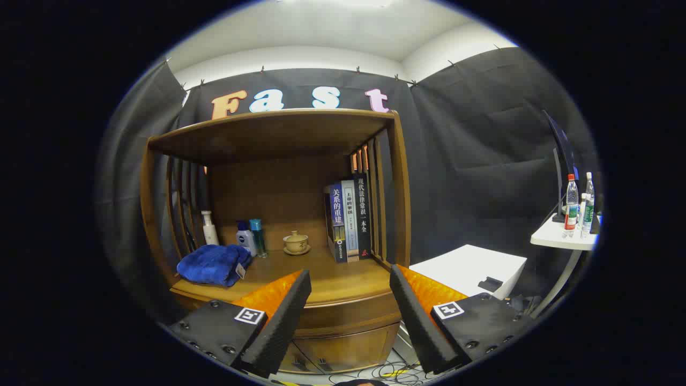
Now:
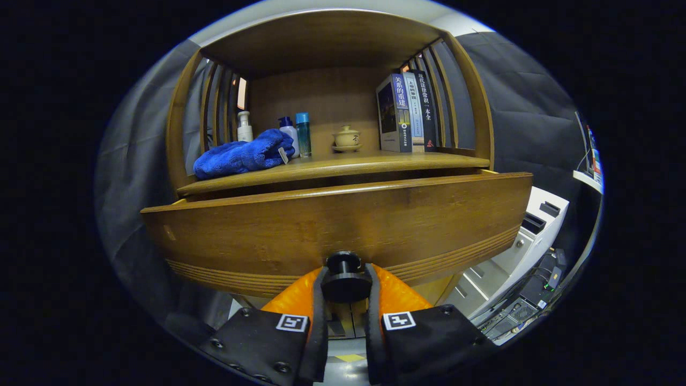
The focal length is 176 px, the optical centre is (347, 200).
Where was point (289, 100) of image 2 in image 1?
[247, 193]
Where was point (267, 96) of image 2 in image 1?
[226, 185]
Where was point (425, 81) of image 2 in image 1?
[364, 187]
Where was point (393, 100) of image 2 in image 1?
[331, 215]
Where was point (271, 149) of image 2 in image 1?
[230, 270]
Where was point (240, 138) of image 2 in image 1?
[206, 237]
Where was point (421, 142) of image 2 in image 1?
[356, 254]
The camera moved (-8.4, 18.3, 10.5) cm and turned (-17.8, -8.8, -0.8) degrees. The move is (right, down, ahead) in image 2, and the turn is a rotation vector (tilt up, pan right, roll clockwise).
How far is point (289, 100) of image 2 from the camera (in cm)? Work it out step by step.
Same point in image 1: (247, 193)
Lens distortion: too large to triangulate
Depth ≈ 48.5 cm
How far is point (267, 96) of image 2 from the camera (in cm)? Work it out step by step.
Same point in image 1: (226, 185)
Lens distortion: too large to triangulate
Depth ≈ 46.7 cm
